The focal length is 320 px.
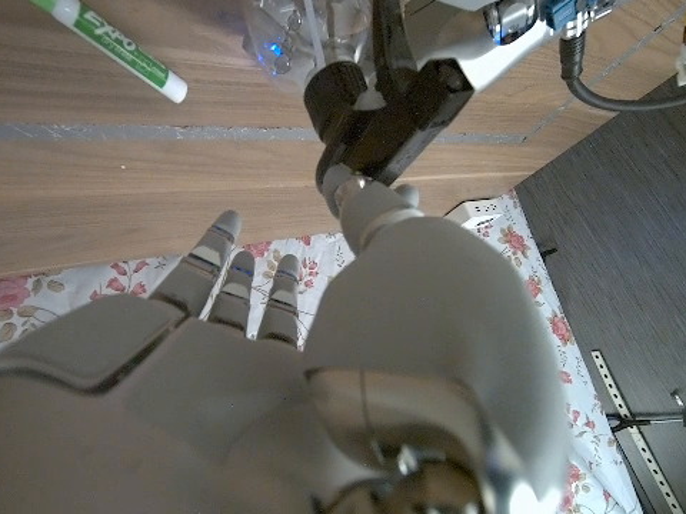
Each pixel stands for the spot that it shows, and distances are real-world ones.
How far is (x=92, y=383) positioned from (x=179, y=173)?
355mm

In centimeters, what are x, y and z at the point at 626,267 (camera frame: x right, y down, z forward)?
(138.3, 5.4, 173.0)

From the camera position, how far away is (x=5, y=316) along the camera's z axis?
37.9cm

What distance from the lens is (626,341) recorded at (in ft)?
5.797

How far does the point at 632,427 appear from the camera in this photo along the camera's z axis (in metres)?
1.791

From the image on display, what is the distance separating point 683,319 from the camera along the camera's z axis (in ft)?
5.310

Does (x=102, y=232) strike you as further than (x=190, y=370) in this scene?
Yes

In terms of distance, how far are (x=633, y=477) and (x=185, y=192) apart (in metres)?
2.496

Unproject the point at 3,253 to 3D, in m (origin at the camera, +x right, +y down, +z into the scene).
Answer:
(-0.409, -0.004, 0.339)

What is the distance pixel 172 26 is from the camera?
0.733 ft

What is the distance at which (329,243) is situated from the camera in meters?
0.684

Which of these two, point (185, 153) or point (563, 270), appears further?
point (563, 270)

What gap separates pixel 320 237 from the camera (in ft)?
2.225

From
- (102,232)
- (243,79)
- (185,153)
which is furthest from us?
(102,232)

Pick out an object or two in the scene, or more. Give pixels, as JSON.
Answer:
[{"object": "black pump cap", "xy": [373, 117]}]

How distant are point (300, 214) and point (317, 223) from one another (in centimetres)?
6.4

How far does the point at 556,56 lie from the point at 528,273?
0.624m

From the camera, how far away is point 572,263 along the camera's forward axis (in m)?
1.884
